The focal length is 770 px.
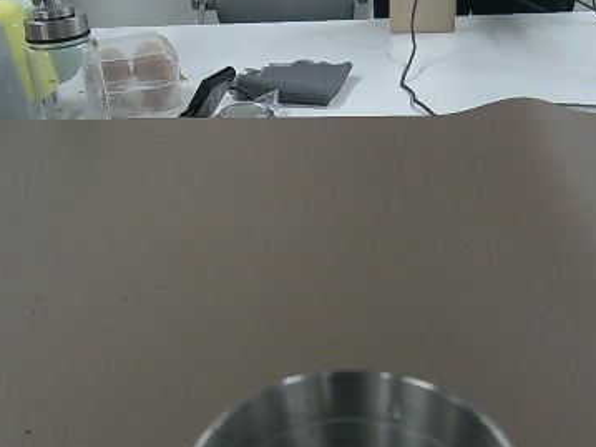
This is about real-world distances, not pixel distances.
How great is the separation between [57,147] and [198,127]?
0.323 ft

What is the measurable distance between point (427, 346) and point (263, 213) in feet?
0.465

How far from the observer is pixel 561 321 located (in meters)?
0.328

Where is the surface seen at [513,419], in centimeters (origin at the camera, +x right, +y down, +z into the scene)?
(7.7, 7.0, 28.0)

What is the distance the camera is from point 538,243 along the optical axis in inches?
15.07

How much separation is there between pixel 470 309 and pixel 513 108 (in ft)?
0.739

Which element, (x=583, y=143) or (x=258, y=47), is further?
(x=258, y=47)

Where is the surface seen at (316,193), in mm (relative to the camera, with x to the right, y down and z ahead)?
(11, -17, 446)

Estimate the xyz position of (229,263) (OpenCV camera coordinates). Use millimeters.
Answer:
(-34, 20, 384)

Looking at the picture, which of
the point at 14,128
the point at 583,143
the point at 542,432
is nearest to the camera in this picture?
the point at 542,432

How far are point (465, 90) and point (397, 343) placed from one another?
0.612 meters

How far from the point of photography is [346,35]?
1.114m

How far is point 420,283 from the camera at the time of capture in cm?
35.9

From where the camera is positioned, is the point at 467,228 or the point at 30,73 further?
the point at 30,73

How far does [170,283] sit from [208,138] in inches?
7.11

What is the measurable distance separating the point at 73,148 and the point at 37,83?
12.7cm

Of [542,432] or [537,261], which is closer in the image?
[542,432]

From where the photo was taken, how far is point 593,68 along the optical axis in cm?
91.4

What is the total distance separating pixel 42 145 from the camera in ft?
1.758

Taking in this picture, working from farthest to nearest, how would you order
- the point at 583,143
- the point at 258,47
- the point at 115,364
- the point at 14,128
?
the point at 258,47
the point at 14,128
the point at 583,143
the point at 115,364

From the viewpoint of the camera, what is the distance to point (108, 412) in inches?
11.64

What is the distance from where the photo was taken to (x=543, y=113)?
516mm

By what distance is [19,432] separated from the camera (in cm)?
28.9
